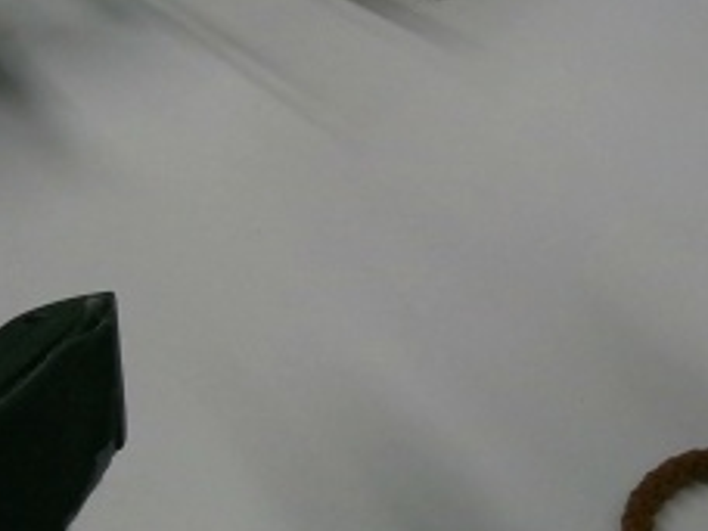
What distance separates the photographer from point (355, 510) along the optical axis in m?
0.188

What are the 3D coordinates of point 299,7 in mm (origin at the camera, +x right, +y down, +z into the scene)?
(-28, -135, 353)

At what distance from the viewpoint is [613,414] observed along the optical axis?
0.188 metres

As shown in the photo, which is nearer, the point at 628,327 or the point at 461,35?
the point at 628,327

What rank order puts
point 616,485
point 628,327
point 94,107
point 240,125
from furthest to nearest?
point 94,107 > point 240,125 > point 628,327 > point 616,485

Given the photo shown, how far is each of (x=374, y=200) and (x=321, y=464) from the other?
0.104 m

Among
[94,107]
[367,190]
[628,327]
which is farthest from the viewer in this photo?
[94,107]

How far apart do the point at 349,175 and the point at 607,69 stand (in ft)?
0.376

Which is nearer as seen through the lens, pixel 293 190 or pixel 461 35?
pixel 293 190

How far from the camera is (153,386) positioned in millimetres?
228

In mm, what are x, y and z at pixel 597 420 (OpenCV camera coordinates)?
(69, 44, 188)

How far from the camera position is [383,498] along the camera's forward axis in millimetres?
188

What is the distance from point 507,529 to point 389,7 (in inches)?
10.03

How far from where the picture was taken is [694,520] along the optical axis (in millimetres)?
167

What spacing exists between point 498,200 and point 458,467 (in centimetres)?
10.0

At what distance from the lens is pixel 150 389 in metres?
0.228

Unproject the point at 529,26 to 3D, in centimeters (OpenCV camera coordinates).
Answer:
(7.9, -10.8, 30.2)

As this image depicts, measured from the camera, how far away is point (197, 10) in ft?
1.220

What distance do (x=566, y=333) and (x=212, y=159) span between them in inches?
6.57

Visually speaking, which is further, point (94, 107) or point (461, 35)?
point (94, 107)

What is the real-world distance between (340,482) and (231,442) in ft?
0.124

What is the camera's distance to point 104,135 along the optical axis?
320mm

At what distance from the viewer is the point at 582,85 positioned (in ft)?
0.888
